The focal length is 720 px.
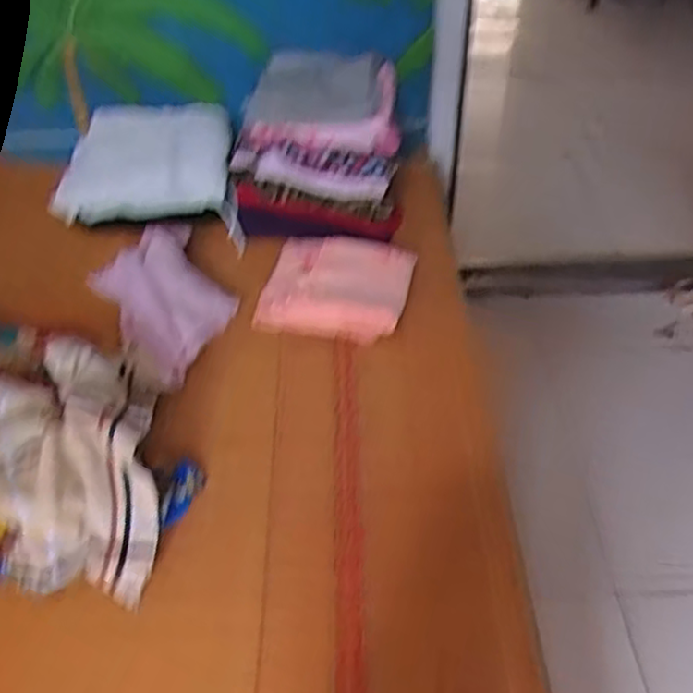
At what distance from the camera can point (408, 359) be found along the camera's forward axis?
86.2 centimetres

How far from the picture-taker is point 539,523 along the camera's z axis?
1.315m

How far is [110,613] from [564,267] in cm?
148.4

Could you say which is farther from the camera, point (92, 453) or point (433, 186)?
point (433, 186)

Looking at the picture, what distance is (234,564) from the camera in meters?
0.691

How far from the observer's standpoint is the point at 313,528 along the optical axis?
2.355 feet

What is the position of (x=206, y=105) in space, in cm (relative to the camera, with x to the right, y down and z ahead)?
(-21.3, -36.6, 109.0)

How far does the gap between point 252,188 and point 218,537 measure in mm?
523

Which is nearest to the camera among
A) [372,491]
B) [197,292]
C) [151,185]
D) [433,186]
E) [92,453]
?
[92,453]

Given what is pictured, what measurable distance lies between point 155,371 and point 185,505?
0.195 meters

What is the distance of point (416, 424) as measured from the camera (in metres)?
0.808

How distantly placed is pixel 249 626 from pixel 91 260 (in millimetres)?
592

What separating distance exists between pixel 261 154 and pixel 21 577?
62.7 cm

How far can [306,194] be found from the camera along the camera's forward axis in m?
1.037

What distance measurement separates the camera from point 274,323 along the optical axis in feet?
3.059

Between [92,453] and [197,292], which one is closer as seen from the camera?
[92,453]

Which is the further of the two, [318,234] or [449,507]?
[318,234]

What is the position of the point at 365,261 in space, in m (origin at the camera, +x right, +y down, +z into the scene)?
(0.026, -0.115, 0.975)

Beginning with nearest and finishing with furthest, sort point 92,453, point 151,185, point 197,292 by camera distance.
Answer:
1. point 92,453
2. point 197,292
3. point 151,185

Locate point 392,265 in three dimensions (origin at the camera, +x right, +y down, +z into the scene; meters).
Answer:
(0.062, -0.110, 0.973)

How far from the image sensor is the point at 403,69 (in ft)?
4.095

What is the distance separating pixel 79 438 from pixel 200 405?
0.169 metres

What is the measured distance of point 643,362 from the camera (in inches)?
66.79
